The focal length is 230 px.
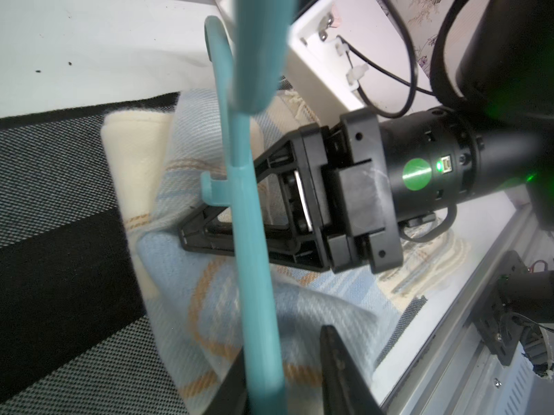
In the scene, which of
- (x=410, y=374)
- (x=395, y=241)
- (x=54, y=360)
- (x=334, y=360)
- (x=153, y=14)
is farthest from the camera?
(x=153, y=14)

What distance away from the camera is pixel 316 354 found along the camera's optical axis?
10.7 centimetres

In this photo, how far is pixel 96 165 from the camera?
186 mm

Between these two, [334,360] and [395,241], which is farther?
[395,241]

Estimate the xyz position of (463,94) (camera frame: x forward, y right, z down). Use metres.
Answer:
(0.108, 0.093, -0.053)

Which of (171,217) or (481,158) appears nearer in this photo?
(481,158)

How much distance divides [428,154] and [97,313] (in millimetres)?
213

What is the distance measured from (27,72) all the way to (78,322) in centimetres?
18.9

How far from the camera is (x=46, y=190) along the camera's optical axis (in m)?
0.169

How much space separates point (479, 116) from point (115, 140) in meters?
0.220

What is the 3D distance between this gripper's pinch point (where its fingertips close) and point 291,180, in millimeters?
66

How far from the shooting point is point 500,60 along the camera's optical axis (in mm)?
84

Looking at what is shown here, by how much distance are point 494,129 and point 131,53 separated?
0.304 meters

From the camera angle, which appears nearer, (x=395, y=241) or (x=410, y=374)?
(x=395, y=241)

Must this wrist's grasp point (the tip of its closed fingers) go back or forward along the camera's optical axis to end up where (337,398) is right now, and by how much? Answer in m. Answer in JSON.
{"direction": "back", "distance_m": 0.032}

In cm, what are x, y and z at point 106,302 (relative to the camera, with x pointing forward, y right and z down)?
(16.0, -10.9, 5.7)

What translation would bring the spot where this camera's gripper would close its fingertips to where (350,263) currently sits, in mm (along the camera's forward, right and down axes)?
(8, 26, -25)

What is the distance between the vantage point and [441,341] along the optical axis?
0.262 m

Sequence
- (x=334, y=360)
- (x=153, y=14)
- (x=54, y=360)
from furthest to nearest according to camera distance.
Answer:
(x=153, y=14) > (x=54, y=360) > (x=334, y=360)

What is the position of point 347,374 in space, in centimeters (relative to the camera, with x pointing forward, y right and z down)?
(6.7, 2.1, 4.6)

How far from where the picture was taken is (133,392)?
150mm

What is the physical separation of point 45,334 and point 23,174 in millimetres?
98

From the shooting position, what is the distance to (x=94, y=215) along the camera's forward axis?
0.571 feet

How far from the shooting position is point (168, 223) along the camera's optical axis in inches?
5.76

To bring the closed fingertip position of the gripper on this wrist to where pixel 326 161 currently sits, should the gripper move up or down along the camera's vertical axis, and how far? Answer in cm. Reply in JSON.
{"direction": "up", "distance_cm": 7.0}

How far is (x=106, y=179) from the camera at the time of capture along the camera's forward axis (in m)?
0.185

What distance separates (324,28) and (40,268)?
0.212 metres
